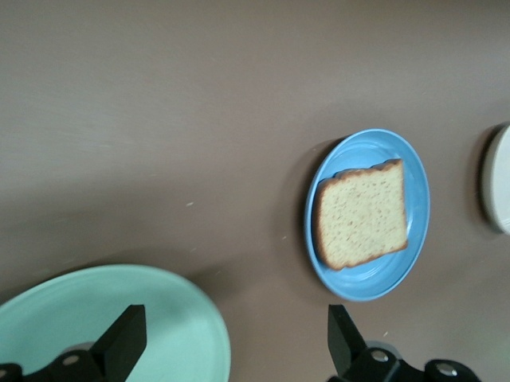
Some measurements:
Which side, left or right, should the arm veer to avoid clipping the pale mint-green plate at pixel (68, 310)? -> right
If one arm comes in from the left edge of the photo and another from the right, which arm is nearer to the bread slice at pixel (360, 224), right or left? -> right
